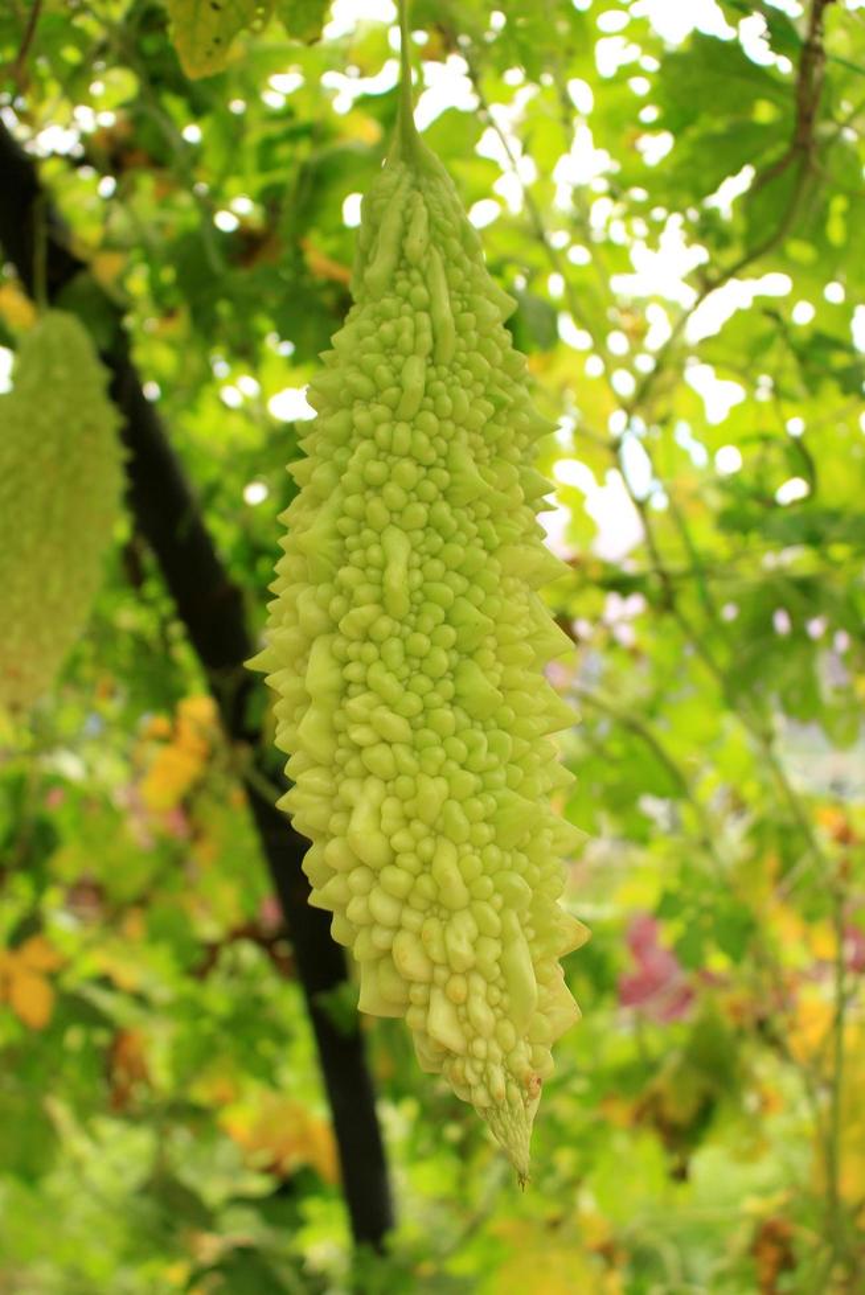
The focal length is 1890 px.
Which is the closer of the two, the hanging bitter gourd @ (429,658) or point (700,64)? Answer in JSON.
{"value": "hanging bitter gourd @ (429,658)"}
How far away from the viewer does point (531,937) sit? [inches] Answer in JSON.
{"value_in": 16.7}
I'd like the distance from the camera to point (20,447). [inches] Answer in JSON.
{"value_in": 24.0}
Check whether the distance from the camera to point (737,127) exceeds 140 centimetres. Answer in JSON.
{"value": false}
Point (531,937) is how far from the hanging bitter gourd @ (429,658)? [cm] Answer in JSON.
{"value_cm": 6.7}
